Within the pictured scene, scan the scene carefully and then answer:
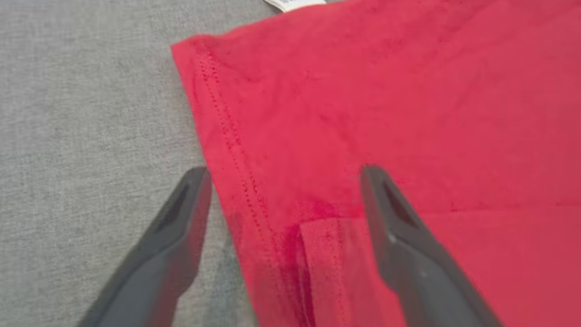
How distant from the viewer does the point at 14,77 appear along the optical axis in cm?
18.9

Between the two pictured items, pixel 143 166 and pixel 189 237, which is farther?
pixel 143 166

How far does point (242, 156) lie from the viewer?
179 mm

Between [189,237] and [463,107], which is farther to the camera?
[463,107]

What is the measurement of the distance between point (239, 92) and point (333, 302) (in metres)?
0.10

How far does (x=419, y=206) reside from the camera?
18.0 cm

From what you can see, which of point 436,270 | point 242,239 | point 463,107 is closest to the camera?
point 436,270

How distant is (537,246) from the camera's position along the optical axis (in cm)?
17.9

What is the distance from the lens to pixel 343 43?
0.638ft

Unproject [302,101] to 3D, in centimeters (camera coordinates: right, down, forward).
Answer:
(0.6, -3.1, 18.8)

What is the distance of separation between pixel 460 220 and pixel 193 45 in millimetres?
152

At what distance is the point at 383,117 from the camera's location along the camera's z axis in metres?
0.19

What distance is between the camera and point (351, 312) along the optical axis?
16.2 centimetres

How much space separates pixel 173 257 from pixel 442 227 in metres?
0.14

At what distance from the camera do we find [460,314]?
0.214 ft

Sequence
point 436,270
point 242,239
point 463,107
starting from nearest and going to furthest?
point 436,270 < point 242,239 < point 463,107

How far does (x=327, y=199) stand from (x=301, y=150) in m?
0.03

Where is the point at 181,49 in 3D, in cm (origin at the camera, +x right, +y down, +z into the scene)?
(-5.3, -5.5, 18.1)

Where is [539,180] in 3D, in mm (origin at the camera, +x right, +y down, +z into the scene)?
(124, 9, 187)

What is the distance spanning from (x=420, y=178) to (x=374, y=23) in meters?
0.09

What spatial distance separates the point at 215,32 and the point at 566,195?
197 millimetres

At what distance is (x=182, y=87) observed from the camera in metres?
0.19

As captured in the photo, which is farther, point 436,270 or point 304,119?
point 304,119
